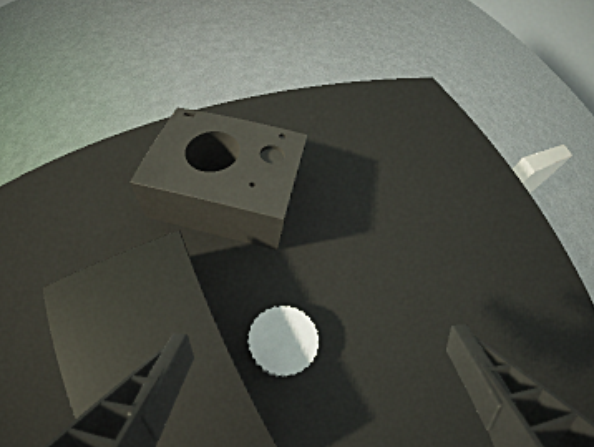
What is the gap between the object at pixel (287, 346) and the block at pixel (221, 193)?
6 cm
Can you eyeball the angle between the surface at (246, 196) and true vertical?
90 degrees
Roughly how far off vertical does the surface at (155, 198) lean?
0 degrees
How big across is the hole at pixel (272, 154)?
2 cm
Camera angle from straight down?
31 degrees
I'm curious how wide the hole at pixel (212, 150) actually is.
5 cm
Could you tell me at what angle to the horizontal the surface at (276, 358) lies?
0 degrees
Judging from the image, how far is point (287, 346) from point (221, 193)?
13 cm
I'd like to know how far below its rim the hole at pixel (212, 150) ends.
5 cm
